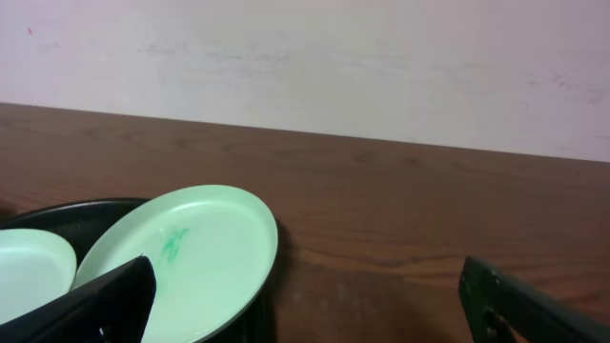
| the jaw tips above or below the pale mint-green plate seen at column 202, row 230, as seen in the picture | below |
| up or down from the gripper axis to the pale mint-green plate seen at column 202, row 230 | down |
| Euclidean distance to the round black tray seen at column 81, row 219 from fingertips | 36.9 centimeters |
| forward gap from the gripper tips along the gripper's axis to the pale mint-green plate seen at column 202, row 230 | 19.4 centimeters |
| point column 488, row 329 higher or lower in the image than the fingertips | lower |
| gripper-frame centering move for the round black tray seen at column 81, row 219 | 26.0 centimeters to the left; 13.0 centimeters down |
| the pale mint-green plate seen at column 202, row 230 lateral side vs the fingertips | left |
